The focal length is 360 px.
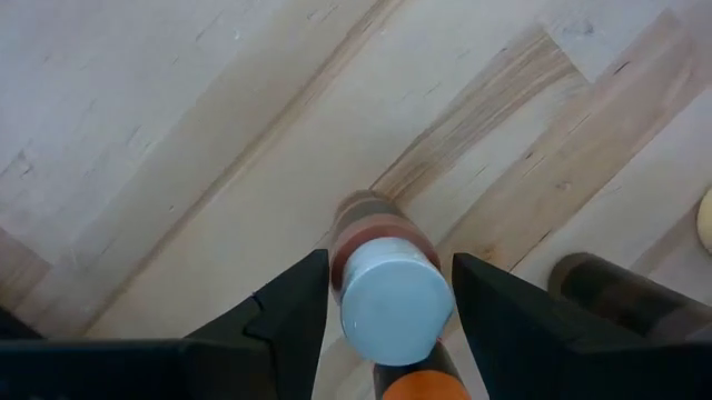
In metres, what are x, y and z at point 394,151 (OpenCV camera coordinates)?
(0.017, -0.025, 0.174)

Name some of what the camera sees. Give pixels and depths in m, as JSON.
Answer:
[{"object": "dark brown bottle", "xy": [623, 295], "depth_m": 0.145}, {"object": "pale-capped bottle", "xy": [383, 290], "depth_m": 0.082}]

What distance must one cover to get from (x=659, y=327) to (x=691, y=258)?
10.0 centimetres

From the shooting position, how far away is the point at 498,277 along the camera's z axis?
86 mm

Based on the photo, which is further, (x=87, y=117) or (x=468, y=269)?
(x=87, y=117)

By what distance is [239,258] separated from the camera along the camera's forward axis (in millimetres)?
180

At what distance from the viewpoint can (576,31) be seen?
0.551ft

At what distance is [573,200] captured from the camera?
0.600ft

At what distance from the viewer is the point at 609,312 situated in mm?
146

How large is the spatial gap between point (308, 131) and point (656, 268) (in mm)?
198

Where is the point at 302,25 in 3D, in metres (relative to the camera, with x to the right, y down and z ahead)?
(-0.026, -0.081, 0.162)

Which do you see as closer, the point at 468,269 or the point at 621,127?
the point at 468,269

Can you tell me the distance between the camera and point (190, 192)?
17.3 centimetres

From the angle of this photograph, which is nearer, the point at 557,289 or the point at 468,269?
the point at 468,269

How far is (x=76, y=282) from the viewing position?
0.585ft

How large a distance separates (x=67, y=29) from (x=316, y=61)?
11.0 cm

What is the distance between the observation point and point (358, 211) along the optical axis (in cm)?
13.6

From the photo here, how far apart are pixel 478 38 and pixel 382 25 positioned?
0.046 metres
